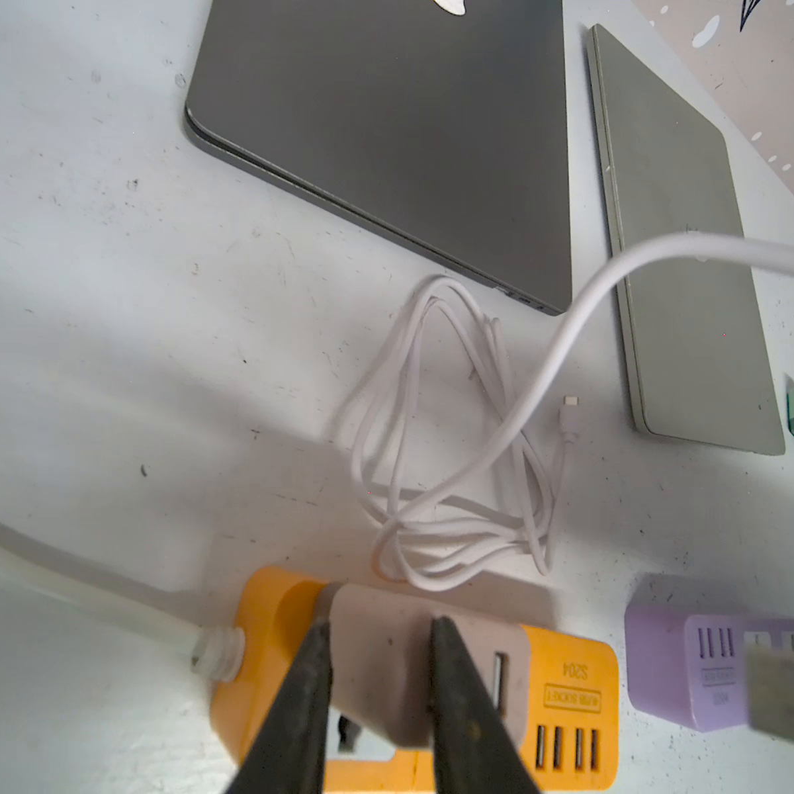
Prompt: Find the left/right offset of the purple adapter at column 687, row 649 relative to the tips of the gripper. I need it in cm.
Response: Around 15cm right.

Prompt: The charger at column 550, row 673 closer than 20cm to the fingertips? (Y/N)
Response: Y

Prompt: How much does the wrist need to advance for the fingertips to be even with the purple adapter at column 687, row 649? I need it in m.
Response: 0.08m ahead.

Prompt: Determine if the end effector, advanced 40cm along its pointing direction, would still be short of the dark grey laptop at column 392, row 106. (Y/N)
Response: N

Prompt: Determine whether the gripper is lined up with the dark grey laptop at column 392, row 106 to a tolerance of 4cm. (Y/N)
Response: N

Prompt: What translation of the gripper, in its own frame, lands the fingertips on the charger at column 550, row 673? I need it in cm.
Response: It's 7cm right, 8cm down and 4cm forward in the gripper's frame.

